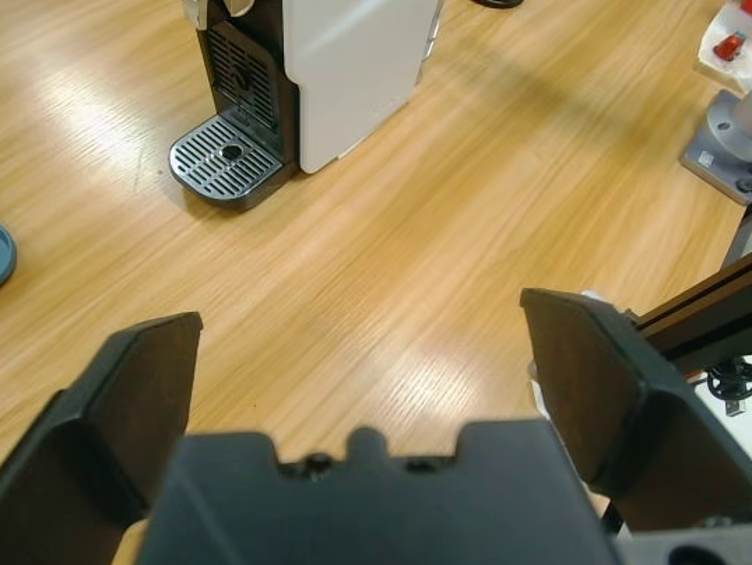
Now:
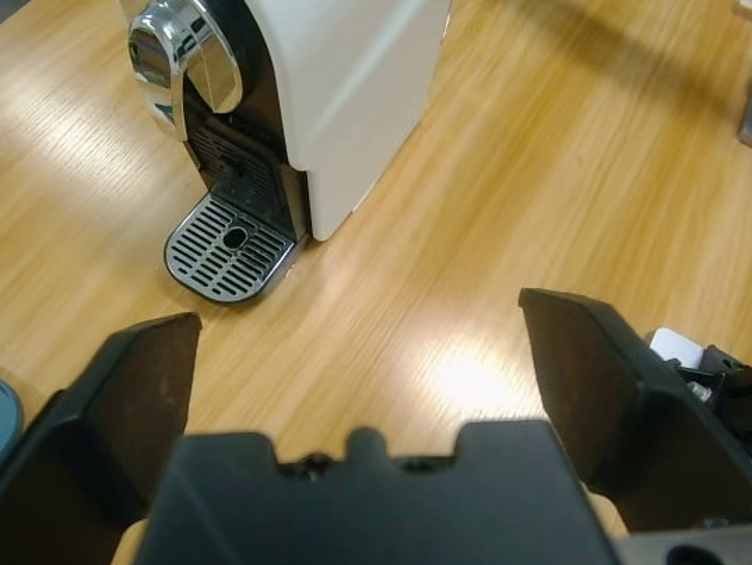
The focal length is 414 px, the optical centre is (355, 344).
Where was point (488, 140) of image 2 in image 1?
[464, 126]
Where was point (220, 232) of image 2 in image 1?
[220, 145]
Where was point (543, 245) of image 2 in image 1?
[497, 213]
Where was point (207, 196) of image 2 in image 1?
[215, 117]
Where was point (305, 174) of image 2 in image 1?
[298, 89]
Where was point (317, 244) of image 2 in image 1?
[303, 176]
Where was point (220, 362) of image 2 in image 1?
[199, 253]
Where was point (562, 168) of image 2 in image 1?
[523, 158]
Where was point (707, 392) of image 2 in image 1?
hidden
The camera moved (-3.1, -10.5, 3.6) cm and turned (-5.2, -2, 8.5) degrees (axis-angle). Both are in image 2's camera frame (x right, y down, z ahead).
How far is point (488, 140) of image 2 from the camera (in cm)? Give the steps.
Match in image 1: (464, 126)
Lens distortion: small
Without the rotation = (464, 126) rotated by (5.2, 2, -8.5) degrees = (448, 57)
Parallax in y = 57 - 140 = -83 px
Pixels from centre = 57 - 344 = -287 px
Depth = (focal length * move down - pixels from centre * move ahead) / parallax = (414 * (-10.5) - (-287) * 3.6) / (-83) = (-4347 - (-1033.2)) / (-83) = -3313.8 / (-83) = 39.9 cm
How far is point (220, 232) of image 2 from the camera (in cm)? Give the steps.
Match in image 1: (220, 145)
Lens distortion: small
Without the rotation = (220, 145) rotated by (5.2, 2, -8.5) degrees = (198, 122)
Parallax in y = 122 - 232 = -110 px
Pixels from centre = 122 - 344 = -222 px
Depth = (focal length * move down - pixels from centre * move ahead) / parallax = (414 * (-10.5) - (-222) * 3.6) / (-110) = (-4347 - (-799.2)) / (-110) = -3547.8 / (-110) = 32.3 cm
